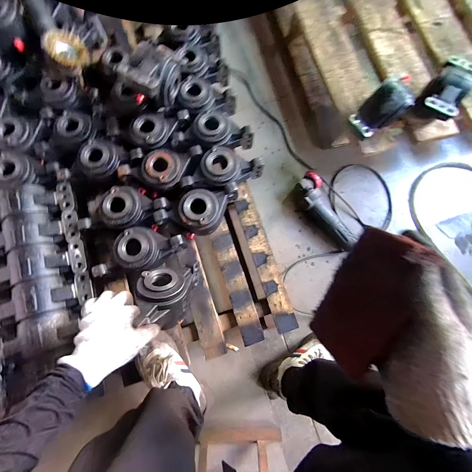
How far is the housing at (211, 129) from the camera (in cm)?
63.1
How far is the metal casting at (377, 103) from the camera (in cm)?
61.0
